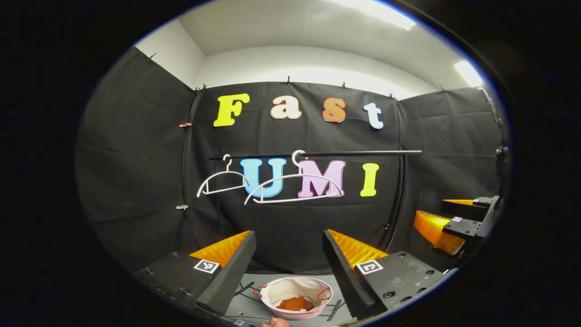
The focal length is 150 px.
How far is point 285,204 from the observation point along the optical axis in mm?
1042

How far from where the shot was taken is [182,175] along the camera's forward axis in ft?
3.129

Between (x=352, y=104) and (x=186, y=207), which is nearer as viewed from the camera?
(x=186, y=207)

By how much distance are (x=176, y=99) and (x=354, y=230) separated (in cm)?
201.9

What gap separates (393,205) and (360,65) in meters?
1.983

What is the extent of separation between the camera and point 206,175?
40.81 inches

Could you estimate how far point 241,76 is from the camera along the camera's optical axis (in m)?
1.240

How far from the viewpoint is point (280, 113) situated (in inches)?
43.10

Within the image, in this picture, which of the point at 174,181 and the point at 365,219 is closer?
the point at 174,181

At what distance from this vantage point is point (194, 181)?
3.275ft

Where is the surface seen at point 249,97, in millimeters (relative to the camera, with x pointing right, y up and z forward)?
(-344, 671, 1092)

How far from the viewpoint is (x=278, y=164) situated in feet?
3.480

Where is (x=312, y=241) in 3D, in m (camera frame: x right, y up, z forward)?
(0.188, -0.708, 1.041)

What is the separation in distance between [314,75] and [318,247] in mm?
1831

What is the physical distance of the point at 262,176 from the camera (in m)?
1.056

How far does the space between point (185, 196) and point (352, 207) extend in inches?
54.38

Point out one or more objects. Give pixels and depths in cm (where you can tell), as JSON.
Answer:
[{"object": "rail", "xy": [317, 154], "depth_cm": 50.4}, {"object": "orange clothes", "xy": [295, 303]}]
